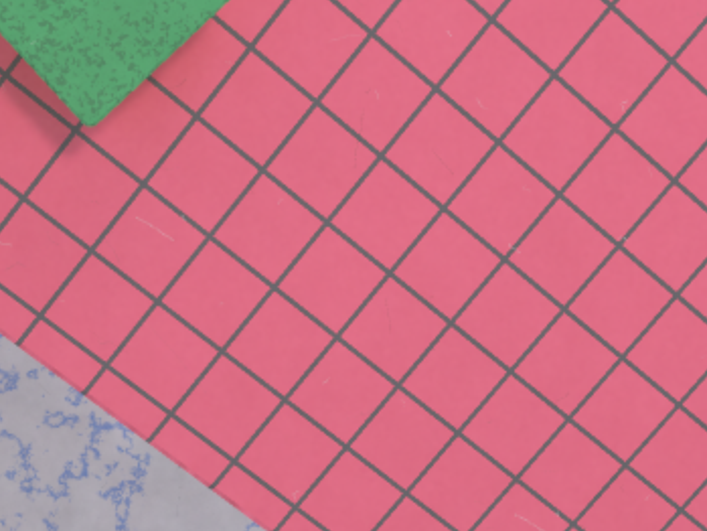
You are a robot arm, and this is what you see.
Out of the spot at (651, 317) and the spot at (94, 63), closest to the camera is the spot at (94, 63).
The depth of the spot at (369, 302) is 40.7cm.
Along the camera's viewing axis, the spot at (274, 240) is 39.8cm out.
The real-world distance between the spot at (369, 302) and the spot at (274, 240) is approximately 3.8cm.
The depth at the spot at (635, 426) is 43.2cm.
